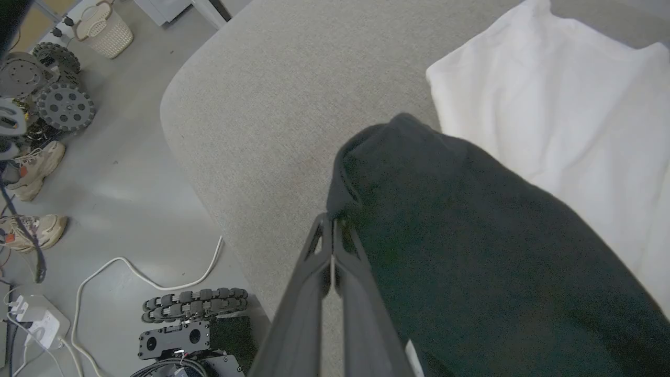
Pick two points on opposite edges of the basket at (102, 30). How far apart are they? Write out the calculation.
Actual size ~ 17.7 cm
Edges: (86, 44), (120, 16)
Size in the image = sqrt((120 - 86)**2 + (44 - 16)**2) = 44 px
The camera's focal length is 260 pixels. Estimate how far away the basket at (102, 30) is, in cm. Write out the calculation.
Distance from the camera = focal length * actual size / size in the image = 260 * 17.7 / 44 = 104.6 cm
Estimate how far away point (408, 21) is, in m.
0.28
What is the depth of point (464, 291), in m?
0.18
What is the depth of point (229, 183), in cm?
29.7
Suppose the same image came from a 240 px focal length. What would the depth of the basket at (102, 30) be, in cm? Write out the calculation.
Distance from the camera = focal length * actual size / size in the image = 240 * 17.7 / 44 = 96.5 cm
